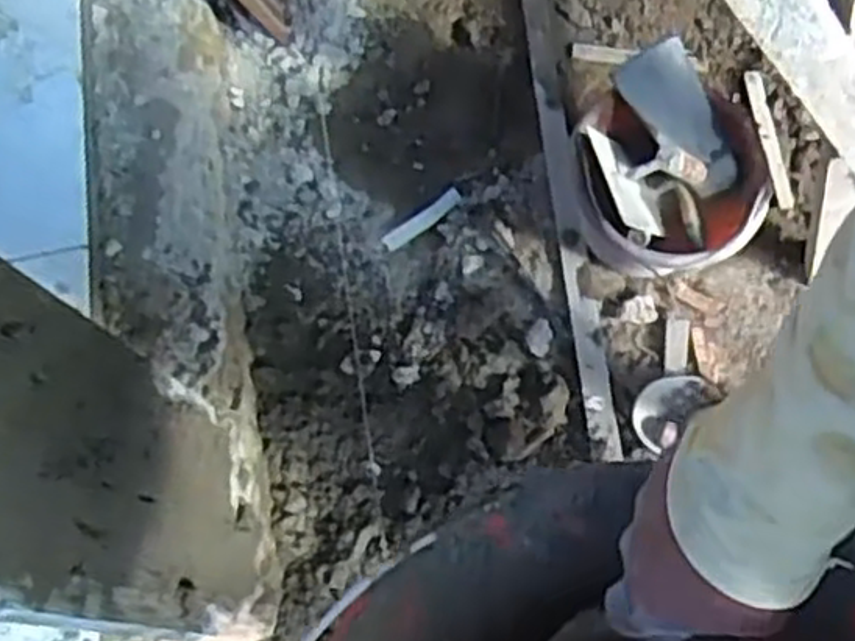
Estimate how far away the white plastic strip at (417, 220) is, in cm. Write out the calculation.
Edges: (383, 248), (461, 193)
True size ≈ 12.7 cm
Apparent size = √((461 - 383)² + (248 - 193)²) = 95 px
Focal length ≈ 1020 px
Distance from the camera = focal length · true size / apparent size = 1020 · 12.7 / 95 = 136.4 cm
